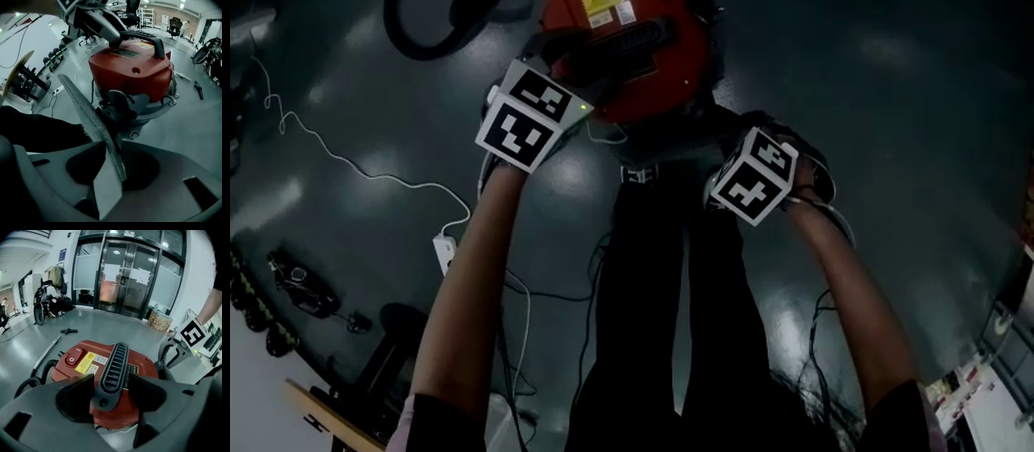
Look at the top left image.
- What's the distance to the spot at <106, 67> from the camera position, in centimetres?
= 10.3
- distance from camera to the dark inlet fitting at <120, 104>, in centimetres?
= 11.1
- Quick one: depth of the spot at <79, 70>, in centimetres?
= 89.3
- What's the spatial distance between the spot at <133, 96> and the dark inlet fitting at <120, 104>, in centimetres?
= 2.9
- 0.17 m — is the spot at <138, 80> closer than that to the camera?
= yes
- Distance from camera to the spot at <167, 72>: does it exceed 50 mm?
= yes
